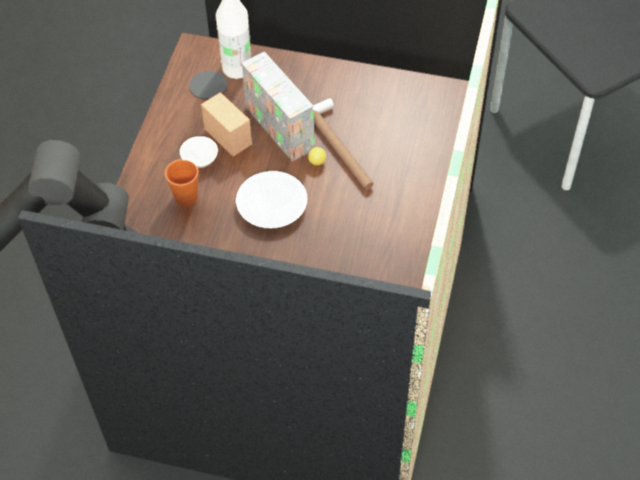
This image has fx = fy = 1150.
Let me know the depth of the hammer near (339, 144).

Roughly 278 centimetres.

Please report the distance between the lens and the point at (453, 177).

It's roughly 234 centimetres from the lens.

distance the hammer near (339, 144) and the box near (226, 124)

Straight line: 28 centimetres.

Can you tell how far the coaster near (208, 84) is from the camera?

I'd say 293 centimetres.

